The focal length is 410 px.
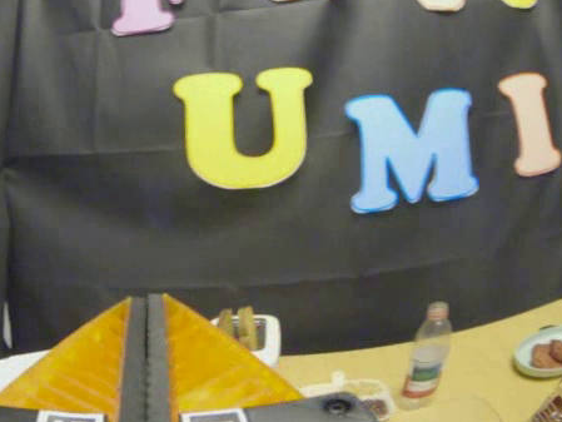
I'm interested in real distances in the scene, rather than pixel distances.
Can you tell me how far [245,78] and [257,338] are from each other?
2.343 ft

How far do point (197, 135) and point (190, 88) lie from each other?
0.476 feet

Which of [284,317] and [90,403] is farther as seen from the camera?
[284,317]

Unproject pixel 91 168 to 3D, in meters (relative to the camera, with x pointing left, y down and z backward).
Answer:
(0.492, -0.118, -0.957)

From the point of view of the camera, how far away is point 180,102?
970 mm

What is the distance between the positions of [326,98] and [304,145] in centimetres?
15.2

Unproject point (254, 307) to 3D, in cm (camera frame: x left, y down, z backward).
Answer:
(5.3, 28.4, -102.1)

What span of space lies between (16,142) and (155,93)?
0.45 meters

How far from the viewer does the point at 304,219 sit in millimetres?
1016

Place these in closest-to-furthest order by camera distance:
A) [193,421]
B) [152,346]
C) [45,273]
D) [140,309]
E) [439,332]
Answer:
[193,421] → [152,346] → [140,309] → [439,332] → [45,273]

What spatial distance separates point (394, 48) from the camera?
100.1cm

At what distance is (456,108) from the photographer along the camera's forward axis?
1007 mm

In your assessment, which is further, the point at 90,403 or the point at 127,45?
the point at 127,45

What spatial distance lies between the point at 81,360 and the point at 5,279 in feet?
3.77

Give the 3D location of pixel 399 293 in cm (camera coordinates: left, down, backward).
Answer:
(-33.0, 25.8, -103.1)

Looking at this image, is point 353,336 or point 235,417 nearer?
point 235,417

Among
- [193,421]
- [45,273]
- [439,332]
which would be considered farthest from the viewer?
[45,273]

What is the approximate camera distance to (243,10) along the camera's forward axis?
0.98m

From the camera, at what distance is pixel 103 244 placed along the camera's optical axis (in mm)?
966

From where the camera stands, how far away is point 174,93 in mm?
968

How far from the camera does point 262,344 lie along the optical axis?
2.102ft

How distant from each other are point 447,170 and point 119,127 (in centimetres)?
89.2

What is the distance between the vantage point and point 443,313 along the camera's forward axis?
1.871 ft
